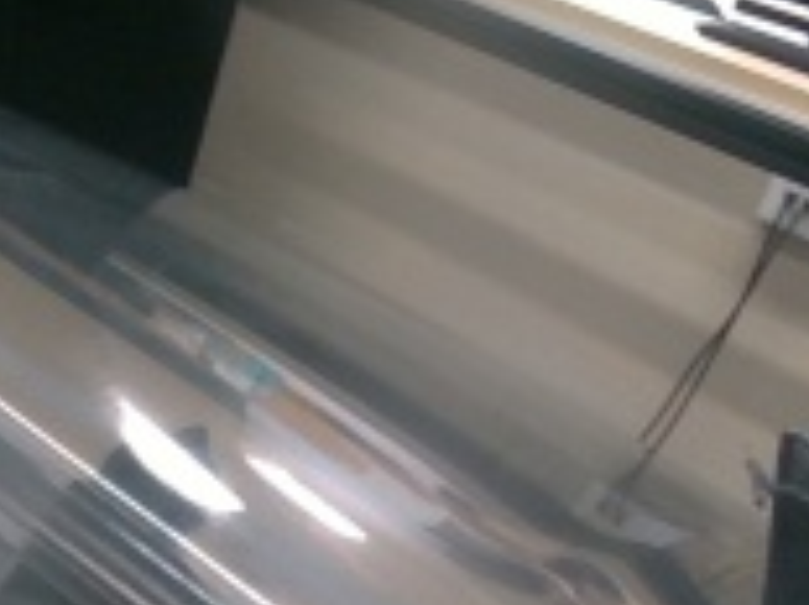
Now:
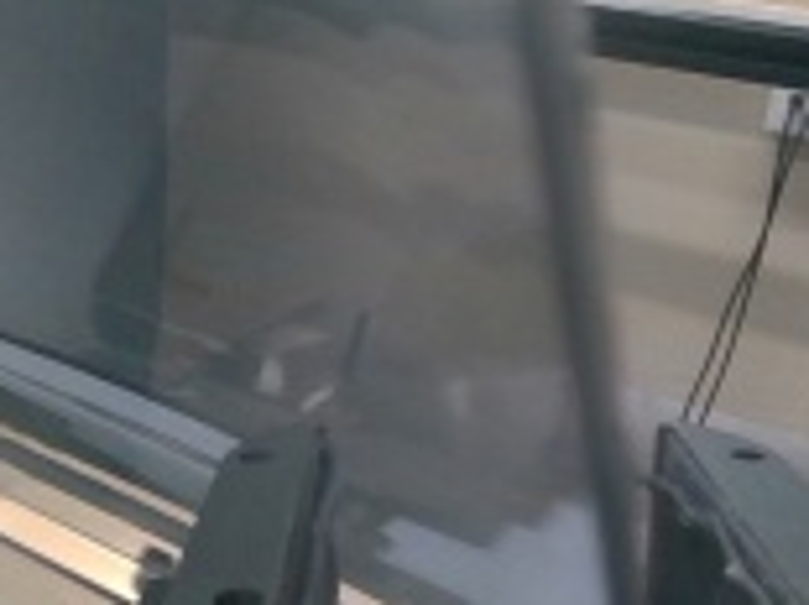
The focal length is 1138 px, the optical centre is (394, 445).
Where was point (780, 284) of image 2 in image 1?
[737, 358]
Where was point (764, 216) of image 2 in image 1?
[740, 294]
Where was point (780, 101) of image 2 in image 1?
[776, 193]
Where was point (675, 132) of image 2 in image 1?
[674, 201]
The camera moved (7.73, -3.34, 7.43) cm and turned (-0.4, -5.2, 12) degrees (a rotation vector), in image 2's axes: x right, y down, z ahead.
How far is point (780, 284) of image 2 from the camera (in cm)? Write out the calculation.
Match in image 1: (737, 358)
Lens distortion: small
With the camera's turn undone = (737, 358) rotated by (0.4, 5.2, -12) degrees = (825, 265)
Shift in x = 825 - 780 = 45 px
Pixels from centre = 825 - 394 = 431 px
Depth = (focal length * move right - pixels from centre * move ahead) / shift = (1138 * 7.73 - 431 * 7.43) / 45 = (8796.74 - 3202.33) / 45 = 5594.41 / 45 = 124.3 cm
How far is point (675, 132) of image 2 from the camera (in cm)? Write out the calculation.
Match in image 1: (674, 201)
Lens distortion: small
With the camera's turn undone = (674, 201) rotated by (0.4, 5.2, -12) degrees = (726, 121)
Shift in x = 726 - 675 = 51 px
Pixels from centre = 726 - 394 = 332 px
Depth = (focal length * move right - pixels from centre * move ahead) / shift = (1138 * 7.73 - 332 * 7.43) / 51 = (8796.74 - 2466.76) / 51 = 6329.98 / 51 = 124.1 cm
